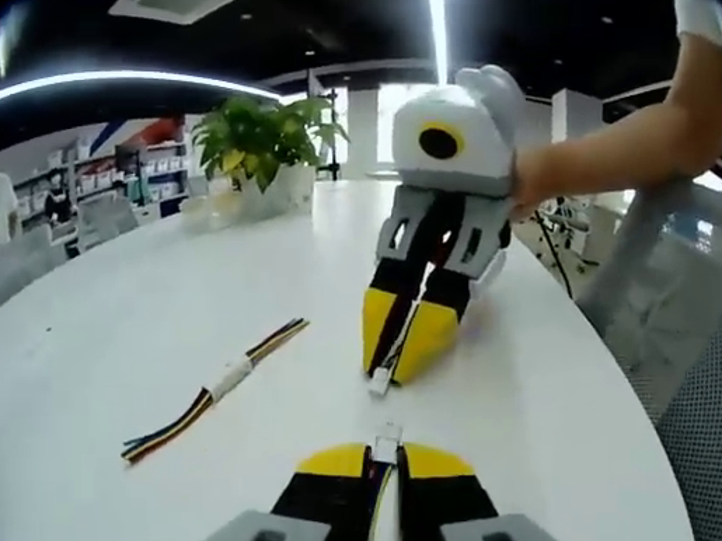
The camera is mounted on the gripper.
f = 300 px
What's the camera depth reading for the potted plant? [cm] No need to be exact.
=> 60 centimeters
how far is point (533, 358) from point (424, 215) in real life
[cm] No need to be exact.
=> 13 centimeters
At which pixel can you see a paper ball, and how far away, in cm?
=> Not in the image
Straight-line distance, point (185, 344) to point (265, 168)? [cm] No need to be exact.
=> 51 centimeters
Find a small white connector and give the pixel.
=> (387, 447)
